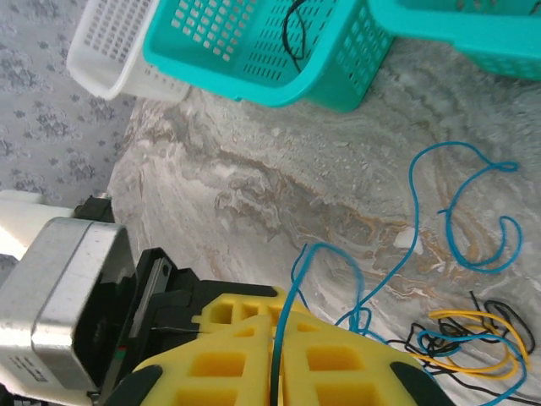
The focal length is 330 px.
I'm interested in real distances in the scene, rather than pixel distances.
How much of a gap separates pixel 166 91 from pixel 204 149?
0.099m

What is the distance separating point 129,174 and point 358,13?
442 mm

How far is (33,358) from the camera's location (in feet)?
0.281

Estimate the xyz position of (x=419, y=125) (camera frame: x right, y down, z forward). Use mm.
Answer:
(116, -61, 256)

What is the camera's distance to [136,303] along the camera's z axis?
0.507ft

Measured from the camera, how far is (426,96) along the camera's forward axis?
258 mm

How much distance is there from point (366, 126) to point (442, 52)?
7.9 cm

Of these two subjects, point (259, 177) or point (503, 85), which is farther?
point (259, 177)

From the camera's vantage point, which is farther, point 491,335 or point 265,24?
point 265,24

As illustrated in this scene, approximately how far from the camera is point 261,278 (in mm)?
322

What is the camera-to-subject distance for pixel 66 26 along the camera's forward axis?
1.768 feet

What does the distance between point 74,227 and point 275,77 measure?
1.018ft

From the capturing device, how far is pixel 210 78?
26.3 cm

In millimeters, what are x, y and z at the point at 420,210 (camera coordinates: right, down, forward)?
(110, 5, 242)

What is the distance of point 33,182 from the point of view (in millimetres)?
550

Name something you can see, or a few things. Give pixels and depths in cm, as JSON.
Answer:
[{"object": "veined marble table", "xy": [253, 194], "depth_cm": 35.3}]

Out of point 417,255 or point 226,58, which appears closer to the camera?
point 417,255

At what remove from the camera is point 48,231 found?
9.9 cm
